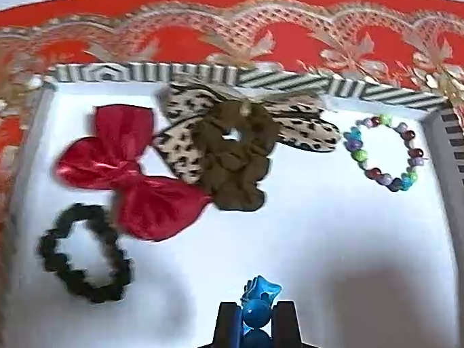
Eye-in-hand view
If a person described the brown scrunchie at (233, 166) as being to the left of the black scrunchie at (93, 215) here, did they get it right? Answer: no
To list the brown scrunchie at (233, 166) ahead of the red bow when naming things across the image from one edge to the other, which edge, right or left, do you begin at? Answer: right
